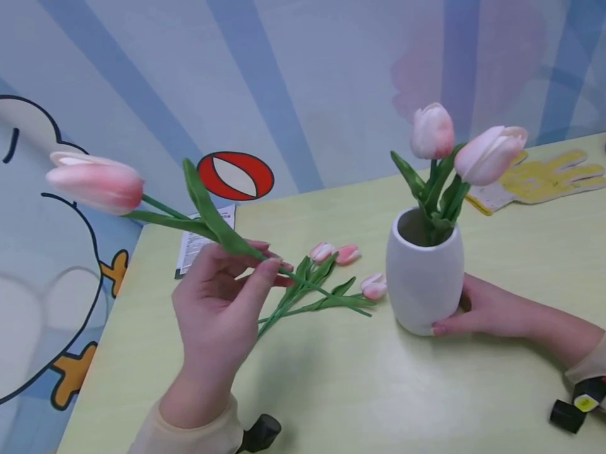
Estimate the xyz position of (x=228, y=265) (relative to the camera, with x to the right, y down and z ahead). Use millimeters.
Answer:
(-68, 39, 311)

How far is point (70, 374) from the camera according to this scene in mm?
538

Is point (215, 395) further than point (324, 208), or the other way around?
point (324, 208)

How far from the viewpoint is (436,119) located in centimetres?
22.5

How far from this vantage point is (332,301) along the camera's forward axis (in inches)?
19.87

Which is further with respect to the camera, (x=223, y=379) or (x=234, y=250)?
(x=223, y=379)

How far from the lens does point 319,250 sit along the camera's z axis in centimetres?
54.8

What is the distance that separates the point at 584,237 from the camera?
17.36 inches

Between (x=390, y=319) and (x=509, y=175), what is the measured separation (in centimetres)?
35.9

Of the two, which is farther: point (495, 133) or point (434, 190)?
point (434, 190)

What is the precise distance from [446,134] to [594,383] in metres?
0.318

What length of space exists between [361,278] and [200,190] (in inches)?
13.61

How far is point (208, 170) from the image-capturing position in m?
0.630

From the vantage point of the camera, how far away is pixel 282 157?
60.3 centimetres

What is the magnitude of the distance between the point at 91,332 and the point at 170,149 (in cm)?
35.9

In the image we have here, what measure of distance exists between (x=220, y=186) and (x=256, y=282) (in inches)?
16.87

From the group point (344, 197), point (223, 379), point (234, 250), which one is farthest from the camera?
point (344, 197)

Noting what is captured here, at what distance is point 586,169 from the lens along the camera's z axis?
0.517 metres

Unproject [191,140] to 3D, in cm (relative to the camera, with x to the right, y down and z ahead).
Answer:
(-18.8, -16.2, 57.9)

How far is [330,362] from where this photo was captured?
0.448 meters

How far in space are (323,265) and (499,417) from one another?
0.312 m

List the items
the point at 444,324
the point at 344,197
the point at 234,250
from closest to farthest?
the point at 234,250 → the point at 444,324 → the point at 344,197

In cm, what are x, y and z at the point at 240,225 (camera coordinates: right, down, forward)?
(-12.7, -0.3, 68.9)
